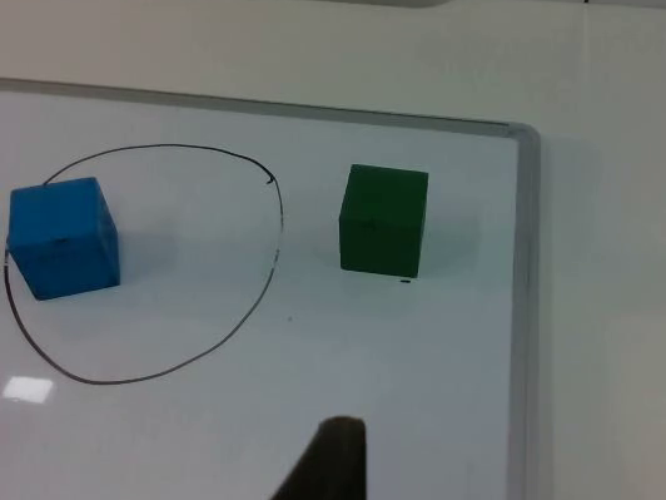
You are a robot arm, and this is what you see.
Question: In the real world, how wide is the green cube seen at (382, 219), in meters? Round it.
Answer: About 0.05 meters

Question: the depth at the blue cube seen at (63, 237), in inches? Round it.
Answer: About 17 inches

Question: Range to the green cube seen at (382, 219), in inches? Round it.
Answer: About 18 inches

